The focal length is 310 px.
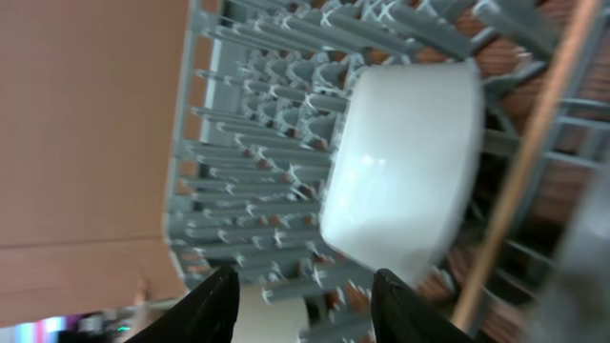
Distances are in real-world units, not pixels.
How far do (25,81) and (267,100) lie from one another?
345mm

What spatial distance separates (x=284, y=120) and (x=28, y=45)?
1.241 ft

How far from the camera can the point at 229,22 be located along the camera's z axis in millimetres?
458

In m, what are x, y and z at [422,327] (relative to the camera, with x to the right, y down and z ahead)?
(0.023, 0.031, 0.061)

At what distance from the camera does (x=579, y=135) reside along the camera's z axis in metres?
0.154

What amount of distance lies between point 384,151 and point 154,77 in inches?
19.93

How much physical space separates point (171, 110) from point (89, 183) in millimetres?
180

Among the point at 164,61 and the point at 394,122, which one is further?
the point at 164,61

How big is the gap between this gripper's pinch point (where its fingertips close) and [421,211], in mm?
55

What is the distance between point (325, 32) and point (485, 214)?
185mm

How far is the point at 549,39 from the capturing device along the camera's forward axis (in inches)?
5.77

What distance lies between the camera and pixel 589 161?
0.150m

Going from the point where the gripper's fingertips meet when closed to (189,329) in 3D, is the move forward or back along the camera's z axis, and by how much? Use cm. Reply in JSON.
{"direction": "back", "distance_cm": 3.6}

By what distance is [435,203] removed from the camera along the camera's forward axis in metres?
0.116

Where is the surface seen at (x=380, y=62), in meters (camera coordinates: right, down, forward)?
(0.063, -0.093, 0.262)

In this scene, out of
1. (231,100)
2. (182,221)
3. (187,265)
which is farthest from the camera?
(182,221)

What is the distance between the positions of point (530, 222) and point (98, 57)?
1.867 ft

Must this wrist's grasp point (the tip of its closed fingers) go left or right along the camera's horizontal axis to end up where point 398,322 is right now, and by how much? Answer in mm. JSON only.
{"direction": "right", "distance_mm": 22}

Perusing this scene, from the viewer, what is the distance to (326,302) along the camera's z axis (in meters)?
0.309

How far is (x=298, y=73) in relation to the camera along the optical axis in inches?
13.12

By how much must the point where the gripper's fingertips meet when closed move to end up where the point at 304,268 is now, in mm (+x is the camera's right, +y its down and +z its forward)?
(-1, 70, 237)

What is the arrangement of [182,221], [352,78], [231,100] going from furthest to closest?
[182,221], [231,100], [352,78]

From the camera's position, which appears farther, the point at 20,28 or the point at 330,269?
the point at 20,28

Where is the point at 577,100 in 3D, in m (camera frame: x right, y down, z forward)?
(0.132, -0.035, 0.149)

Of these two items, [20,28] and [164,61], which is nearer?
[20,28]

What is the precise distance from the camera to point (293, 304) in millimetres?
281

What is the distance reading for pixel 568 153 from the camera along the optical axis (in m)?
0.158
